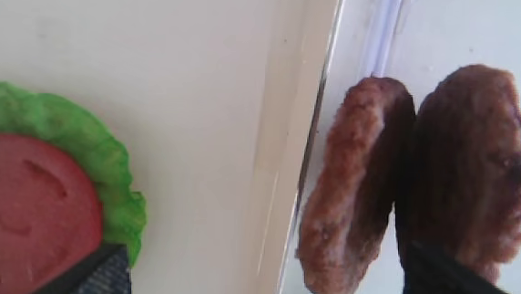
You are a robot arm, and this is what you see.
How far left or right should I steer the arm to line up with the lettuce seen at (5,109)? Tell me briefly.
For the lettuce seen at (5,109): 11.6 centimeters left.

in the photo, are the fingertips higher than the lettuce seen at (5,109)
No.

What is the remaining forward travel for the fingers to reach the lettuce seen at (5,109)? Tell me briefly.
9.4 centimeters ahead.

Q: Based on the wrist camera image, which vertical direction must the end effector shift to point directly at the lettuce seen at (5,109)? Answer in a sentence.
The answer is up.

